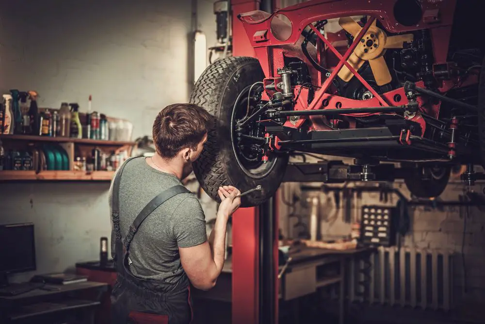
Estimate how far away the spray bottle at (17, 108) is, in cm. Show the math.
Edge pixels: (15, 89), (18, 133)
True span ≈ 34.5 cm
Apparent span = √((18 - 15)² + (133 - 89)²) = 44 px
Focal length ≈ 540 px
Distance = focal length · true span / apparent span = 540 · 34.5 / 44 = 423.4 cm
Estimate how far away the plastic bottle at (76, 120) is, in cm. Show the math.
Edge pixels: (75, 102), (76, 137)
True span ≈ 29.9 cm
Apparent span = √((76 - 75)² + (137 - 102)²) = 35 px
Distance = focal length · true span / apparent span = 540 · 29.9 / 35 = 461.3 cm
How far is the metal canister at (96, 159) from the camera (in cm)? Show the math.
Edge pixels: (96, 147), (96, 170)
True span ≈ 20.6 cm
Apparent span = 170 - 147 = 23 px
Distance = focal length · true span / apparent span = 540 · 20.6 / 23 = 483.7 cm
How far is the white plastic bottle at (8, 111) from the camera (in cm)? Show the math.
Edge pixels: (8, 94), (8, 134)
True span ≈ 30.0 cm
Apparent span = 134 - 94 = 40 px
Distance = focal length · true span / apparent span = 540 · 30.0 / 40 = 405.0 cm
